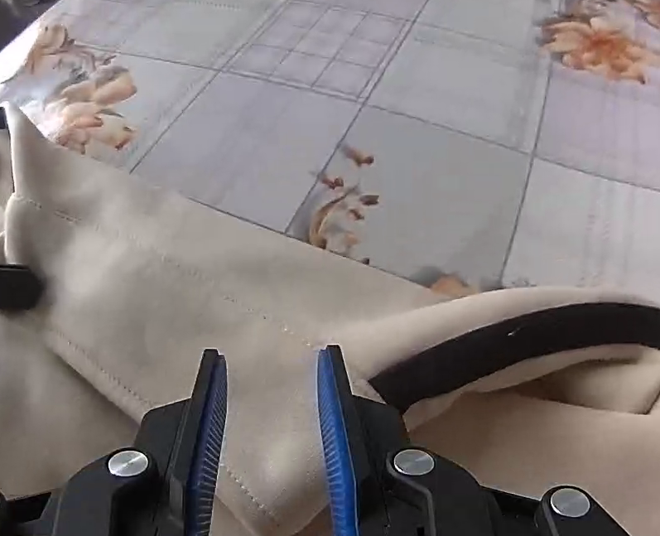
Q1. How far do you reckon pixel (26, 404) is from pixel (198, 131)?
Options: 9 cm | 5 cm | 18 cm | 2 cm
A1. 18 cm

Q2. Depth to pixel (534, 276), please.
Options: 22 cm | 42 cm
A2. 22 cm

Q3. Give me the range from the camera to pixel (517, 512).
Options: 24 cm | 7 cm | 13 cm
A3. 7 cm

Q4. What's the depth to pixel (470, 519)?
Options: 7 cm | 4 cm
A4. 7 cm

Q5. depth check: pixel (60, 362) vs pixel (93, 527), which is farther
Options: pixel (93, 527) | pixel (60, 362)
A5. pixel (60, 362)

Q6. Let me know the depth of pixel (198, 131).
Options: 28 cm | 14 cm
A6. 28 cm

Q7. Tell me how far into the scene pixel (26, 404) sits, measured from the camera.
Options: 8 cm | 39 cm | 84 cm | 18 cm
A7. 18 cm

